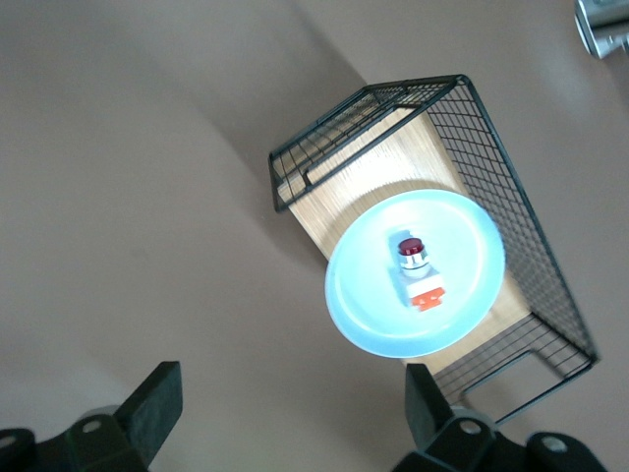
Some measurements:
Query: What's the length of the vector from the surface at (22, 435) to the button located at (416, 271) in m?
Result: That's roughly 0.320m.
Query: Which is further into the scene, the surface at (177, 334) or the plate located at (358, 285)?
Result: The surface at (177, 334) is deeper.
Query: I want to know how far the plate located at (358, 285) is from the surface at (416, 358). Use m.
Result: About 0.121m.
